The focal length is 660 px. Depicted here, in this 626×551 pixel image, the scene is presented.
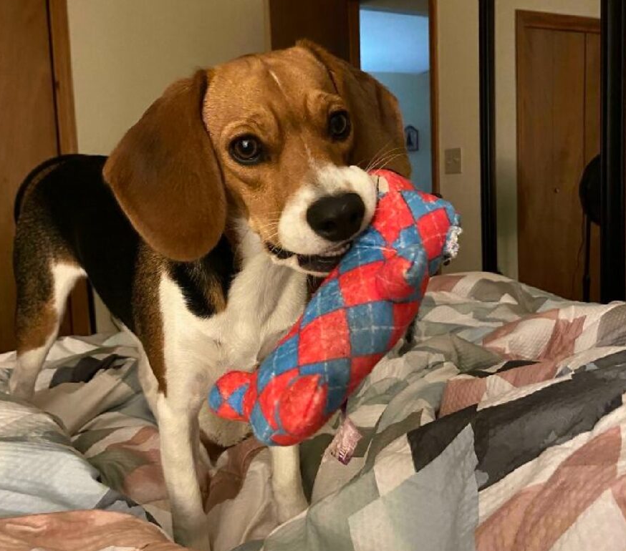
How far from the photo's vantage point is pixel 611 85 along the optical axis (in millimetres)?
2474

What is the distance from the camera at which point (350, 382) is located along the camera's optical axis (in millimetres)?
857

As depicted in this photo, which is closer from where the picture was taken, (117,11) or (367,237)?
(367,237)

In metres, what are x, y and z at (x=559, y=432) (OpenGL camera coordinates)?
(0.36, -0.23, -0.96)

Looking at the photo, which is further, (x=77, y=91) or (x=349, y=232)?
(x=77, y=91)

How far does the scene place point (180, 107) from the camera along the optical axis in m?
1.13

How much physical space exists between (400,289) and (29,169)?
9.90 feet

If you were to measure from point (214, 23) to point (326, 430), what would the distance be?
2900mm

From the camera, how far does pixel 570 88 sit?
2685 mm

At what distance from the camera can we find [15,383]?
5.86 feet

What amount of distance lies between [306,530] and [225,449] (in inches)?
27.5

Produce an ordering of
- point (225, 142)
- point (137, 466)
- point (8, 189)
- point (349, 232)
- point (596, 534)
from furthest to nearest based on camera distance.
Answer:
1. point (8, 189)
2. point (137, 466)
3. point (225, 142)
4. point (349, 232)
5. point (596, 534)

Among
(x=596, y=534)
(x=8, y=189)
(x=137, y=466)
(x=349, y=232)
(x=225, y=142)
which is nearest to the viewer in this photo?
(x=596, y=534)

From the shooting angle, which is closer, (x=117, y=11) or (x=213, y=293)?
(x=213, y=293)

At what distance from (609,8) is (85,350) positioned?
232 centimetres

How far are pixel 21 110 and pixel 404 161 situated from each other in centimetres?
267

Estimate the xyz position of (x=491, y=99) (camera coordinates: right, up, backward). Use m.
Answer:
(0.86, 0.85, -3.16)

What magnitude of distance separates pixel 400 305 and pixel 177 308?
1.69 ft

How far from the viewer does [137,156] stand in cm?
114

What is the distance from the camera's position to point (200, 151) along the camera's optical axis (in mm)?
1112

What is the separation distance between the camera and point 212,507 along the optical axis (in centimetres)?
137

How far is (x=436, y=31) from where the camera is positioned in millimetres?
3514

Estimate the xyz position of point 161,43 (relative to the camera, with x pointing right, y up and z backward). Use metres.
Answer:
(-0.83, 1.27, -3.58)
